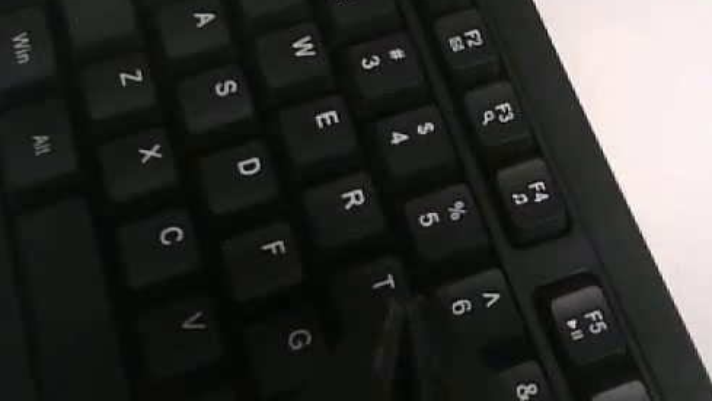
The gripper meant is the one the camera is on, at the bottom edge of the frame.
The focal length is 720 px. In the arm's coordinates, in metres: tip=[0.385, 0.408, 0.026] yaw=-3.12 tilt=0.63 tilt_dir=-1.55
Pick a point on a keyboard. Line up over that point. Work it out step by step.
Keyboard: at (243, 102)
Where the gripper would land: (399, 388)
Error right in the image ≈ -0.035 m
Error up in the image ≈ 0.059 m
Image right, in the arm's axes = (cos(yaw), sin(yaw)) = (cos(-3.12), sin(-3.12)) = (-1.000, -0.022)
Image up, in the arm's axes = (-sin(yaw), cos(yaw)) = (0.022, -1.000)
Move = error right × image right + error up × image up = -0.035 × (-1.000, -0.022) + 0.059 × (0.022, -1.000) = (0.036, -0.058) m
Goal = tip + move = (0.385, 0.408) + (0.036, -0.058) = (0.421, 0.350) m
Distance to move = √(0.036² + (-0.058)²) = 0.068 m
Lined up before the move (within 0.02 m)? 0.068 ≥ 0.02, so no
